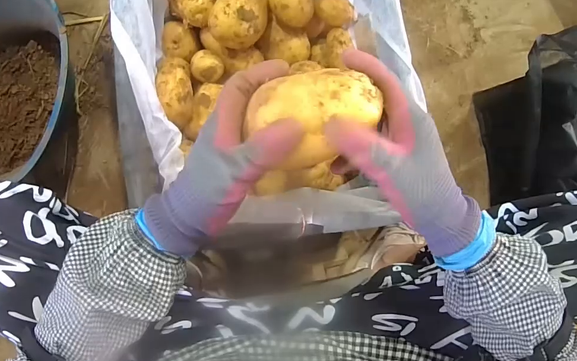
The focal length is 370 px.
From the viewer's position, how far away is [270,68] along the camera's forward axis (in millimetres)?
286

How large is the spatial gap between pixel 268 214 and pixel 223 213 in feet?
0.485

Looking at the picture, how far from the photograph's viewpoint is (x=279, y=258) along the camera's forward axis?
2.242ft

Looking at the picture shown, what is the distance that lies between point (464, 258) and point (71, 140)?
2.353ft

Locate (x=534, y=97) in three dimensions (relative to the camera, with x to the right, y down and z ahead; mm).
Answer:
(369, -122, 449)

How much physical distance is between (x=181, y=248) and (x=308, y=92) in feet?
0.515

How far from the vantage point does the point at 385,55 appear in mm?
406

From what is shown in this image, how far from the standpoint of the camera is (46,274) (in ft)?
0.920

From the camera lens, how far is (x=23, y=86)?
57.7 centimetres

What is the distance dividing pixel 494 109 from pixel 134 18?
637 millimetres

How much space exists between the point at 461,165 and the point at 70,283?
70.7 centimetres

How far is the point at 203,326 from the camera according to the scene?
367mm

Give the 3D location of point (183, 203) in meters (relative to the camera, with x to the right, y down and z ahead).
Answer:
(-0.076, 0.017, 0.258)

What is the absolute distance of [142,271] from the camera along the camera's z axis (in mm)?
261

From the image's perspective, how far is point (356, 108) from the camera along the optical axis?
0.812ft

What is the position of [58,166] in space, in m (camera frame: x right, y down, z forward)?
(-0.492, -0.027, 0.672)

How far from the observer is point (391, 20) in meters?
0.393
